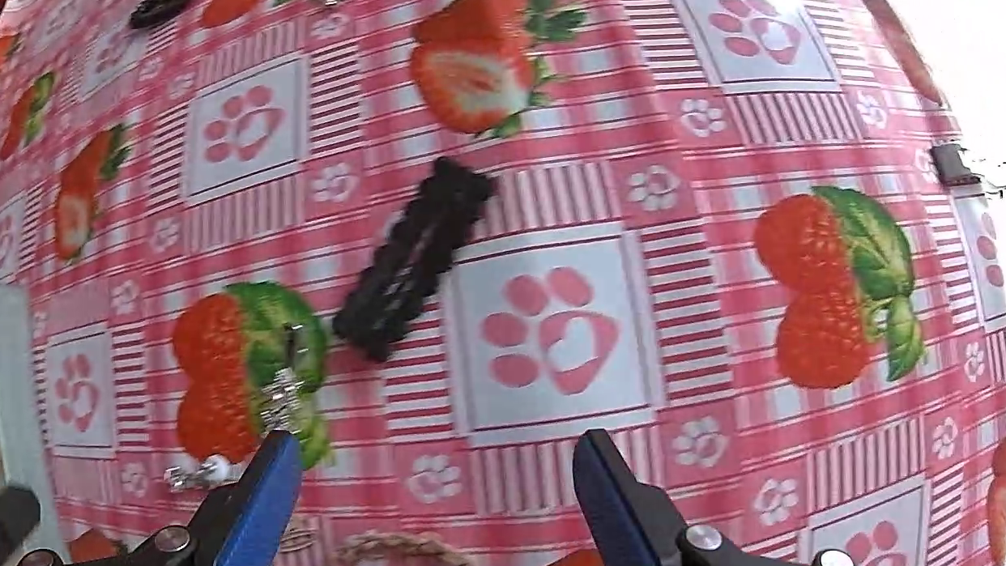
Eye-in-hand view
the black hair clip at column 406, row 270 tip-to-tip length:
7.9 cm.
